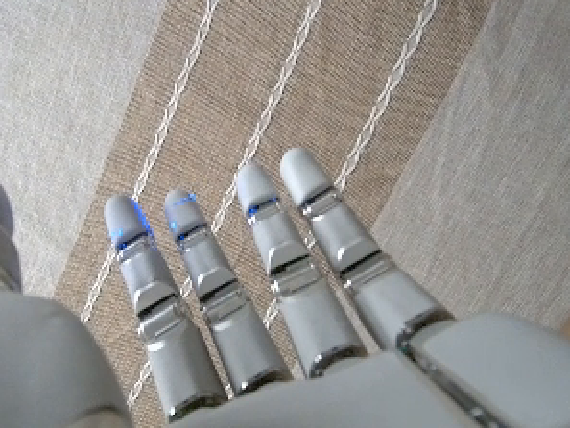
Operator: What's the depth to pixel [434, 56]?
a) 10.8 cm b) 49.1 cm c) 5.1 cm d) 23.0 cm
Robot: b
Operator: How far is pixel [434, 56] to pixel [125, 319]?
a) 75.7 cm b) 44.9 cm
Robot: b
Operator: Determine the distance from pixel [152, 325] to pixel [486, 62].
a) 131.1 cm b) 65.9 cm c) 46.7 cm d) 92.9 cm
Robot: c
Operator: How much distance separates the camera from pixel [411, 194]?
a) 75.1 cm b) 50.2 cm
Robot: b
Operator: i need the depth for pixel [152, 325]
a) 12.1 cm b) 18.1 cm
Robot: a
